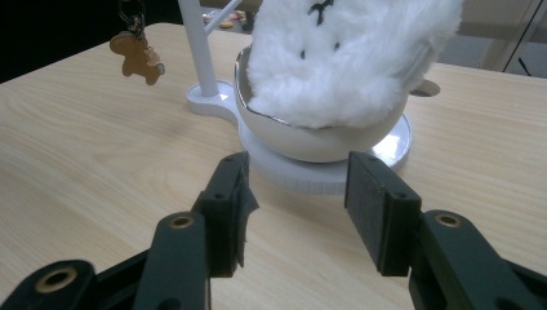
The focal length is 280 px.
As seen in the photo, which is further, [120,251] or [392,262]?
[120,251]

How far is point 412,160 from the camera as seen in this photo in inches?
10.01

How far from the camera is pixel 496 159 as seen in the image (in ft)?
0.824

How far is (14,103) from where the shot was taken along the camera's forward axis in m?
0.367

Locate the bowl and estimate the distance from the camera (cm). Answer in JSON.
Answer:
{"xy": [310, 146], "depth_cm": 19.2}

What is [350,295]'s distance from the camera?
17.0cm

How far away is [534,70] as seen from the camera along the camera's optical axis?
162.5 cm

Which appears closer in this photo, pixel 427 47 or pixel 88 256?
pixel 427 47

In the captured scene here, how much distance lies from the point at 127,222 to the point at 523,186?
1.049ft

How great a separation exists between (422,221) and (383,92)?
0.085m

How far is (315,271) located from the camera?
0.600 feet

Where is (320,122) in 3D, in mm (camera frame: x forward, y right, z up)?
(165, 28, 19)

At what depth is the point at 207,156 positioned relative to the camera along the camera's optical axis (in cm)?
27.2

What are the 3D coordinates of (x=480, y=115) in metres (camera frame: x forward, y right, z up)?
(0.302, 0.225, 0.043)

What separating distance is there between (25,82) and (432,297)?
1.810 ft

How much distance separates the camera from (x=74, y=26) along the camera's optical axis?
618mm

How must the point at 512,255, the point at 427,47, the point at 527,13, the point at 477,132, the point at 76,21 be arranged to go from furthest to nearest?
the point at 527,13
the point at 76,21
the point at 477,132
the point at 512,255
the point at 427,47

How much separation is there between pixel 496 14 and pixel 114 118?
1.562 meters
